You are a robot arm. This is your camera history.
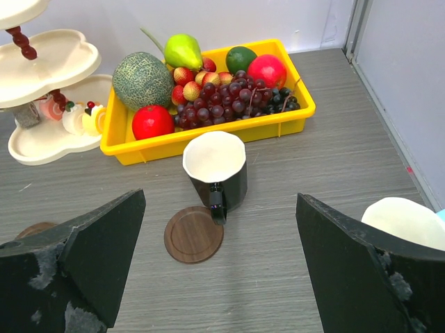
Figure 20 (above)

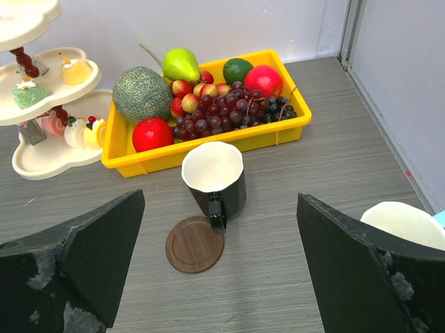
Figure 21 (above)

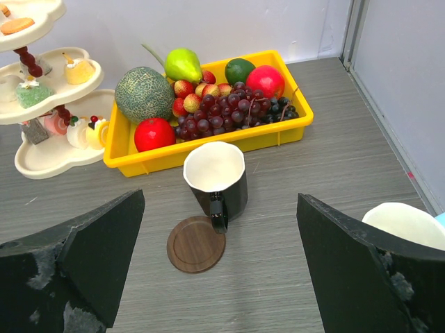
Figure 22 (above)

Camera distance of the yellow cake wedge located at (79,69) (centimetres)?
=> 50.6
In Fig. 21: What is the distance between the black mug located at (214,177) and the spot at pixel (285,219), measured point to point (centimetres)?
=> 13.2
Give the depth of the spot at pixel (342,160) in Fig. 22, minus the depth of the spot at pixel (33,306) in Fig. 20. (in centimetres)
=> 40.4
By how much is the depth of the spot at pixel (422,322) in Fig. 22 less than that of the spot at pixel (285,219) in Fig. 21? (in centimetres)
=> 35.6
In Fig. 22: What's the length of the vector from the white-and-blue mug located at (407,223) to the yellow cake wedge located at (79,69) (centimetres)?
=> 56.8
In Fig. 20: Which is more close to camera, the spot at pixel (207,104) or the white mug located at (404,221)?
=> white mug located at (404,221)
